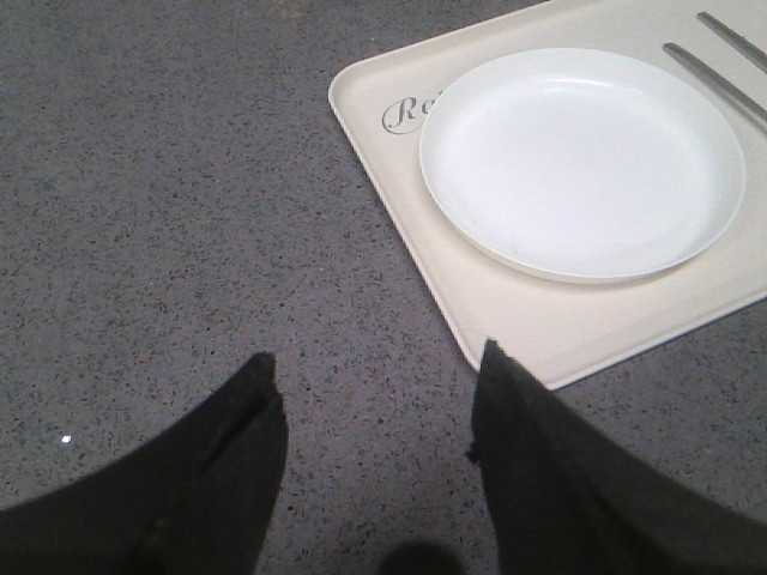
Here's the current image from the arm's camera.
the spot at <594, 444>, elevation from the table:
0.189m
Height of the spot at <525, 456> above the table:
0.179m
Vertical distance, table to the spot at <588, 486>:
0.197m
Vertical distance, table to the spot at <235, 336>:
0.000m
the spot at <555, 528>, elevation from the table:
0.186m
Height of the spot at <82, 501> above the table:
0.206m
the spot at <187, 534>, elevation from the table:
0.199m
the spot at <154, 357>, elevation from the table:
0.000m
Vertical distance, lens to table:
0.275m
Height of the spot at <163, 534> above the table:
0.206m
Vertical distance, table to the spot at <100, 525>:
0.209m
